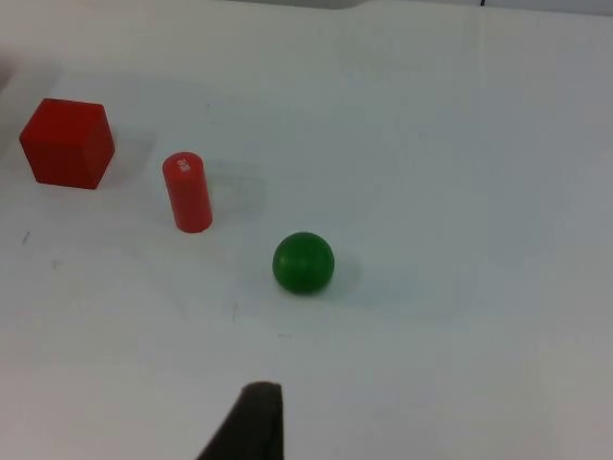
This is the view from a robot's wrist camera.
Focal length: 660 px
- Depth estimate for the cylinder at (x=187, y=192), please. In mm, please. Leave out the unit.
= 478
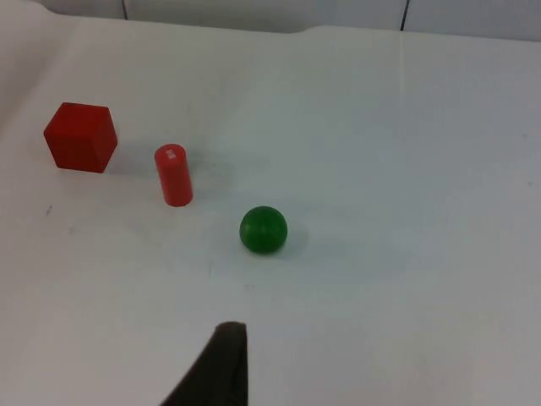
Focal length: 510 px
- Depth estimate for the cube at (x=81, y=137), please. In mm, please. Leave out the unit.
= 504
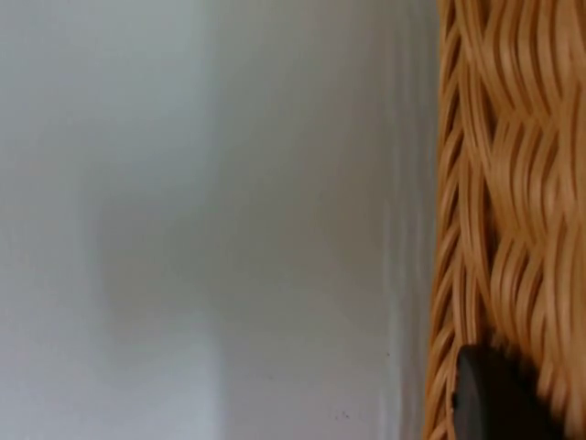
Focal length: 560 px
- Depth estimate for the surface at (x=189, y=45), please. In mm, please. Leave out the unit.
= 133
